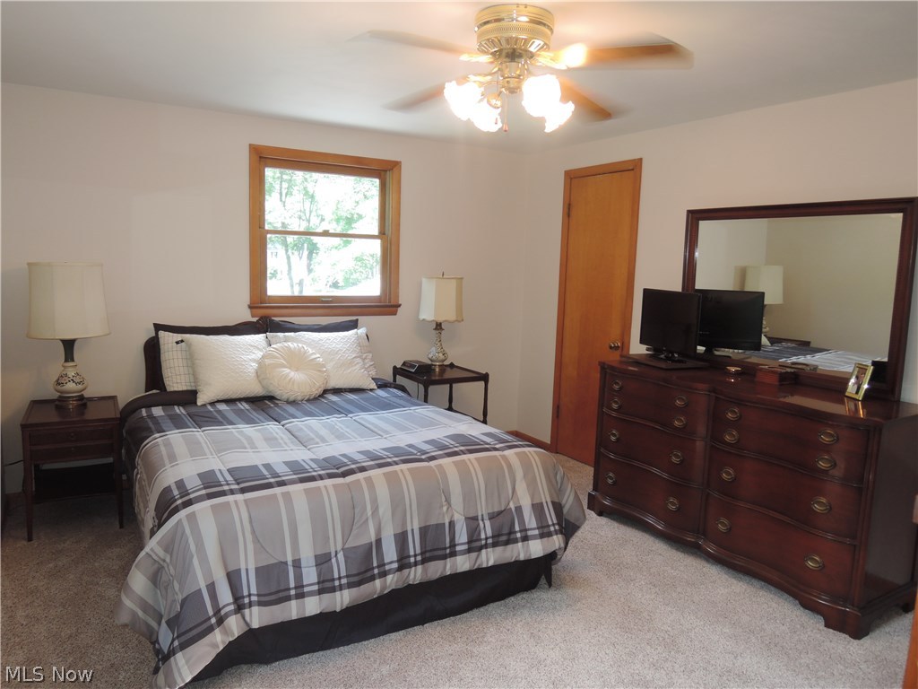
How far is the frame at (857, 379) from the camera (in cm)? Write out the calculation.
Edges: (869, 362), (856, 400)
True size ≈ 17.7 cm
Apparent size = sqrt((869 - 856)^2 + (400 - 362)^2) = 40 px
Focal length ≈ 640 px
Depth = focal length * true size / apparent size = 640 * 17.7 / 40 = 283.2 cm
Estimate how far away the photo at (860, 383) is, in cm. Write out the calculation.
Edges: (869, 362), (857, 400)
True size ≈ 17.6 cm
Apparent size = sqrt((869 - 857)^2 + (400 - 362)^2) = 40 px
Depth = focal length * true size / apparent size = 640 * 17.6 / 40 = 281.6 cm
